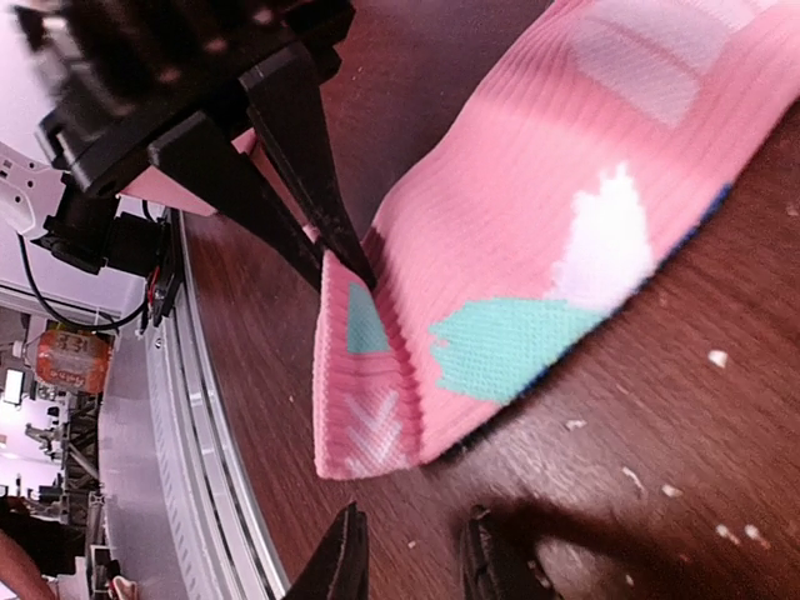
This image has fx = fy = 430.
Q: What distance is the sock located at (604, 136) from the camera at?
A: 9.2 cm.
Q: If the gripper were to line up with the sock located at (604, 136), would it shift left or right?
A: Right.
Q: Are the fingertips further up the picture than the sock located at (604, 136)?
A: No.
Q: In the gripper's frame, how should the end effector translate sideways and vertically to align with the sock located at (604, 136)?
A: Right: 4.7 cm and up: 8.6 cm.
